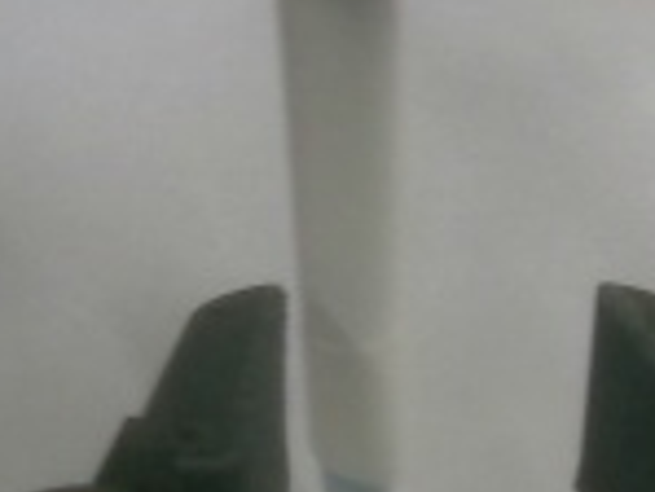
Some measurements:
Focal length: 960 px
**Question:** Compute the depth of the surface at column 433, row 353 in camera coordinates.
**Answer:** approx. 18.3 centimeters

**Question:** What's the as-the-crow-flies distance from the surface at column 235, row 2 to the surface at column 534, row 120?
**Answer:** approx. 9.2 centimeters

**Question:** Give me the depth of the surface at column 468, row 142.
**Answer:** approx. 22.3 centimeters

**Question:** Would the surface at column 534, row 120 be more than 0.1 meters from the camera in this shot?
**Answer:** yes

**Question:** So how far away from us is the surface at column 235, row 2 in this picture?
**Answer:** approx. 26.6 centimeters

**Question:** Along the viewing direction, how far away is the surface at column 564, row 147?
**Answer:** approx. 22.1 centimeters

